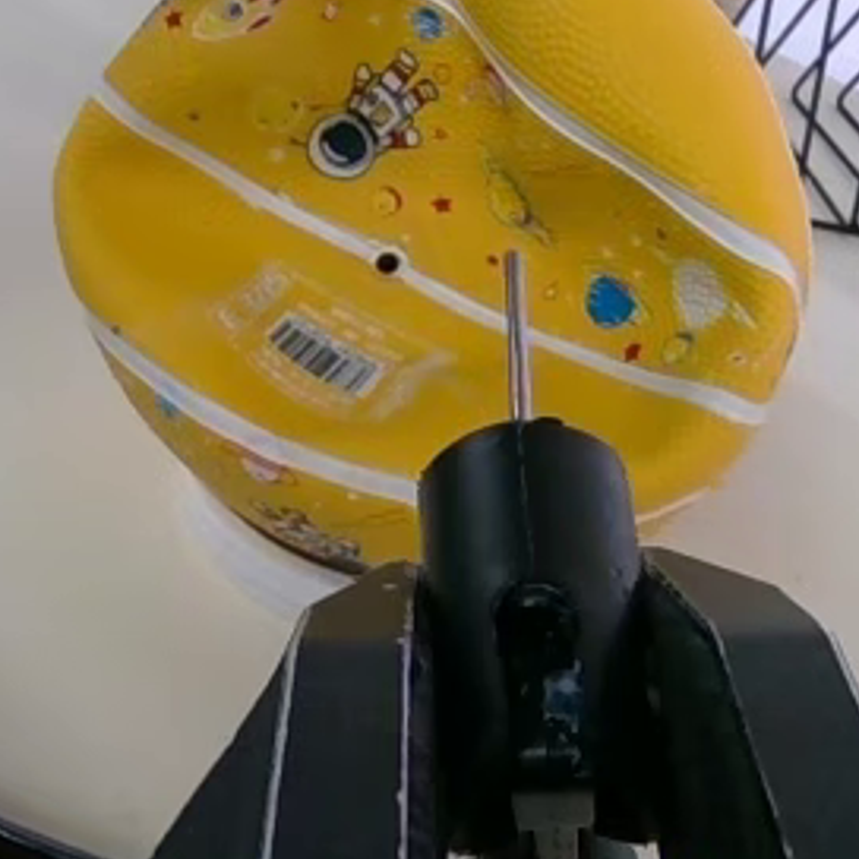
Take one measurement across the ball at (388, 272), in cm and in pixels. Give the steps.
Actual span ≈ 15.1 cm
Edge pixels: (158, 438), (733, 26)
Span in pixels = sqrt((733 - 158)^2 + (438 - 26)^2) = 707 px
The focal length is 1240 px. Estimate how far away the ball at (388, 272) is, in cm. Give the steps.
Depth = focal length * actual span / span in pixels = 1240 * 15.1 / 707 = 26.5 cm
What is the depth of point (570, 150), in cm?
26.0
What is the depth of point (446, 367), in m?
0.28
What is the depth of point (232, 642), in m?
0.29
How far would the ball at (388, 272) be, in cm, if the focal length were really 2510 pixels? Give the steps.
Depth = focal length * actual span / span in pixels = 2510 * 15.1 / 707 = 53.6 cm
